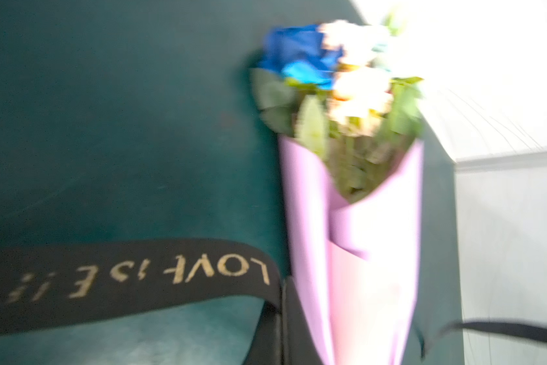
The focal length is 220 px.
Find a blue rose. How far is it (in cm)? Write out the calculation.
Pixel: (295, 56)
Edge pixels: (265, 38), (337, 63)
Span in the image = sqrt((337 - 265)^2 + (63 - 38)^2) = 76 px
Physical span: about 6.6 cm
Depth = focal length * physical span / span in the image = 220 * 6.6 / 76 = 19.1 cm
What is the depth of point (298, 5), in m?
0.262
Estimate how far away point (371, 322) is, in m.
0.166
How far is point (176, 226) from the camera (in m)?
0.145
